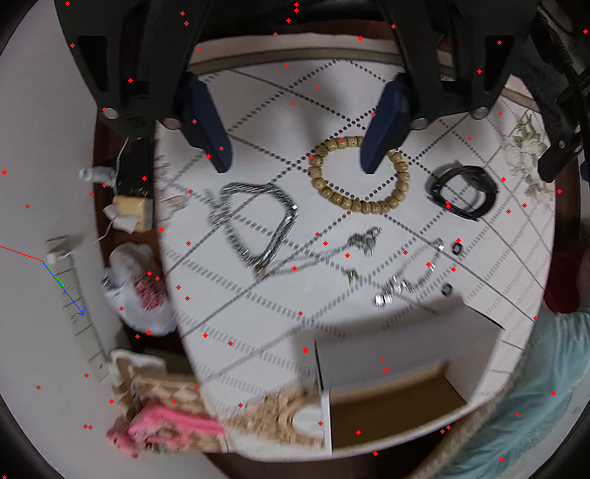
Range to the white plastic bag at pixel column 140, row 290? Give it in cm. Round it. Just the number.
46

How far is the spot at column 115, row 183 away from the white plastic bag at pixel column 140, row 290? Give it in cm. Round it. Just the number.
37

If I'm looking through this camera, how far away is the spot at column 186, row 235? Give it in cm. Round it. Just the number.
18

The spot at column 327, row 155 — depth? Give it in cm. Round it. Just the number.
18

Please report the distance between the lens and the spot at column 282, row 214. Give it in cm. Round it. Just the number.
18

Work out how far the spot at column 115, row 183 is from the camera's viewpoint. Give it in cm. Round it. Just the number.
55

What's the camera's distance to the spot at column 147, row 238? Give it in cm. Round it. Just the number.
61

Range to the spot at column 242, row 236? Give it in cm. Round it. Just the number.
18

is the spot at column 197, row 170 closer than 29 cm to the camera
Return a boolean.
True

